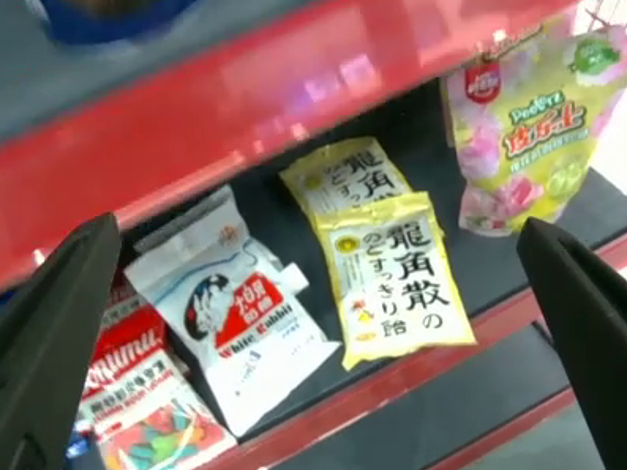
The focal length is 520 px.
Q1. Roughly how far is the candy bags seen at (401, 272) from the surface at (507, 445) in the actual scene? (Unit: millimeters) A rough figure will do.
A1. About 531 mm, straight-line.

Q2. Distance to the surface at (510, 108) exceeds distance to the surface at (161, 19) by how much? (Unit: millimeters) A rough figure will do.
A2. By about 330 mm.

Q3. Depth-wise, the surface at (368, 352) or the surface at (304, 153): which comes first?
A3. The surface at (368, 352) is nearer the lens.

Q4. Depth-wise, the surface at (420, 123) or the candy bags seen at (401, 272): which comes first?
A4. The nearer one is the candy bags seen at (401, 272).

